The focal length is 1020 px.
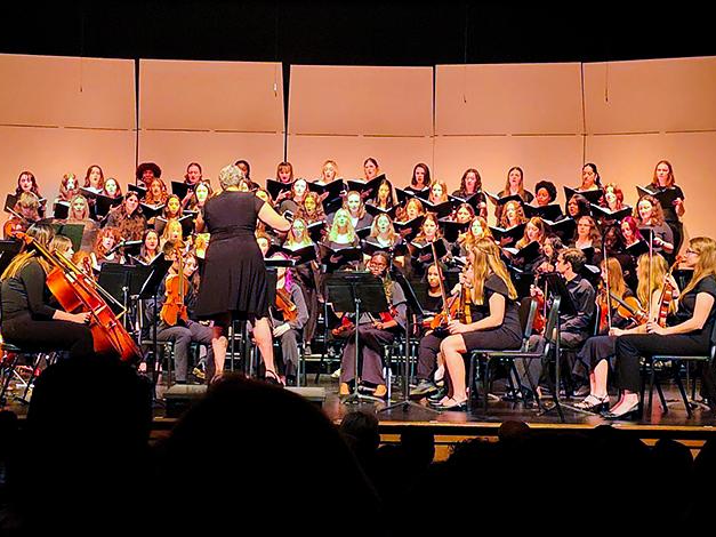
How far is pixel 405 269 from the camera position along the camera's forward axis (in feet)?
29.5

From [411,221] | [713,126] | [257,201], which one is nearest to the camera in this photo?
[257,201]

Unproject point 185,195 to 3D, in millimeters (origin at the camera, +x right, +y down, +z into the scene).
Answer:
(-1773, -746, 10475)

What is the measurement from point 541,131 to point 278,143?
3032 millimetres

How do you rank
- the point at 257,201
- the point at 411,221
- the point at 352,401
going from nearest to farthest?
the point at 257,201 → the point at 352,401 → the point at 411,221

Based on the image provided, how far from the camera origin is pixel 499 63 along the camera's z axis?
11.8 m

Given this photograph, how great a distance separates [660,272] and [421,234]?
255 centimetres

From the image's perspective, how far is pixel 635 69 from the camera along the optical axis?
11390mm

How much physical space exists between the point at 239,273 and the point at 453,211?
172 inches

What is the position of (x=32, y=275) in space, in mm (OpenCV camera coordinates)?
(-2038, 46, 6345)

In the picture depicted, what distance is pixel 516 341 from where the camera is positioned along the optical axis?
6.80m

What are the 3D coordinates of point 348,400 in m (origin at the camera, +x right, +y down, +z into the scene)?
(-0.07, 0.94, 7.28)

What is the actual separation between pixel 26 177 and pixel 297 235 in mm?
3396

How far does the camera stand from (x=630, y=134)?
37.6ft

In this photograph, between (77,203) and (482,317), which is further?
(77,203)

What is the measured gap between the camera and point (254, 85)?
1194 cm

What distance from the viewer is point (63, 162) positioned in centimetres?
1164

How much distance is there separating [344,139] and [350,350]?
4613 millimetres

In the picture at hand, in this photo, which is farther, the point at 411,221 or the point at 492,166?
the point at 492,166

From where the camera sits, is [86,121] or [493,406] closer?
[493,406]

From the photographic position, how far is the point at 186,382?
8.56 m

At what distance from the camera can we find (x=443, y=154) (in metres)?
11.9

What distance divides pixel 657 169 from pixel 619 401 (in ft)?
14.3
